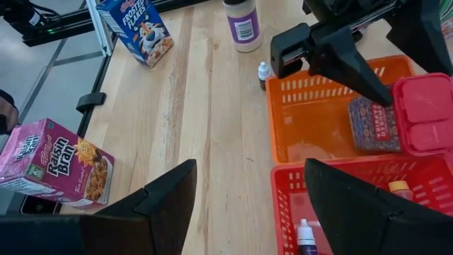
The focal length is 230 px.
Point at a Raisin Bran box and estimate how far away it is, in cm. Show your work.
Location: (53, 166)
Opposite edges: (48, 199), (66, 129)
Apparent size = sqrt((66 - 48)^2 + (199 - 129)^2) = 72 px
True size ≈ 8.3 cm
Depth = focal length * true size / apparent size = 230 * 8.3 / 72 = 26.5 cm
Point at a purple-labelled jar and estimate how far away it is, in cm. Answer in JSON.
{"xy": [242, 25], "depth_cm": 34.9}
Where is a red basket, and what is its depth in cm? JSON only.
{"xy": [301, 205], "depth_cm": 25.6}
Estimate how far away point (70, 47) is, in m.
0.560
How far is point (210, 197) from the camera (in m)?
0.290
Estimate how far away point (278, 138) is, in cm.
27.1
